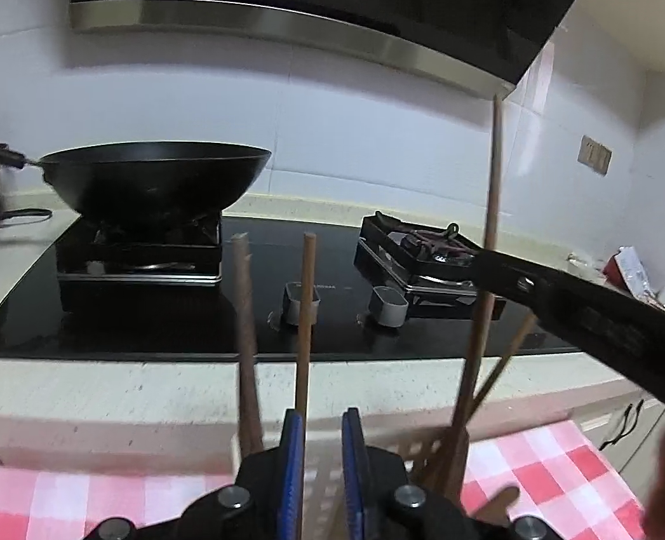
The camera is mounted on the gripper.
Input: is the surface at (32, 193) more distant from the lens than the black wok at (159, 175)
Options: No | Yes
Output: Yes
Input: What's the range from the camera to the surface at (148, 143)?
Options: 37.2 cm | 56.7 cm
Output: 56.7 cm
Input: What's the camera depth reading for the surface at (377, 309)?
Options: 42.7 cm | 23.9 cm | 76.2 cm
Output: 42.7 cm
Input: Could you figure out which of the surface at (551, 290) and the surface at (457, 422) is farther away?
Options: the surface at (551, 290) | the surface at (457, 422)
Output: the surface at (457, 422)
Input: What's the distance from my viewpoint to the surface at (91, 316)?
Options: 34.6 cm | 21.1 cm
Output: 34.6 cm
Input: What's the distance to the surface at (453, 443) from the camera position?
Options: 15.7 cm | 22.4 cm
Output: 22.4 cm
